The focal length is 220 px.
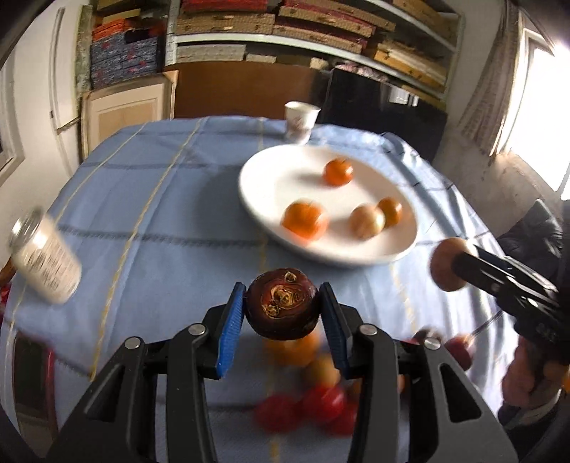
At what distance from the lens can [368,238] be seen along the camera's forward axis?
0.257 m

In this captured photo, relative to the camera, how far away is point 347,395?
0.131m

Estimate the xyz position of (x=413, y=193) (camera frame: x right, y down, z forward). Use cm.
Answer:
(27.9, -8.8, 39.8)

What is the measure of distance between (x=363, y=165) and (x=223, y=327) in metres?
0.365

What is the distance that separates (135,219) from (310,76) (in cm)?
122.3

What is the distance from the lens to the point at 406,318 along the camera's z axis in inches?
7.82

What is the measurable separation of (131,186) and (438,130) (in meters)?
1.762

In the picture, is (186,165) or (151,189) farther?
(186,165)

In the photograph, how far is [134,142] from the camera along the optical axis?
0.376 meters

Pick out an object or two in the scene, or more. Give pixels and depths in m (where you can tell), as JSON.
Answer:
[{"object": "white plate", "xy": [271, 178], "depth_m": 0.314}, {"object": "dark brown mangosteen", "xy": [282, 308], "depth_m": 0.108}, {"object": "paper cup", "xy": [301, 119], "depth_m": 0.415}, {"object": "drink can", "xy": [46, 260]}]

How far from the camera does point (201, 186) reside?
29.7 centimetres

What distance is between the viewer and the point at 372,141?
0.569 metres

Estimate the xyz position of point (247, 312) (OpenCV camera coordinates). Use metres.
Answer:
(-0.019, 0.042, 0.113)

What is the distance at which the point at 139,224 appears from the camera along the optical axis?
0.752 ft

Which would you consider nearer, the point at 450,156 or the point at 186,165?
the point at 186,165

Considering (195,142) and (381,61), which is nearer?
(195,142)

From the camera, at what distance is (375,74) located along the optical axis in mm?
1087

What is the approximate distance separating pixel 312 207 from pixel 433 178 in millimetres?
467
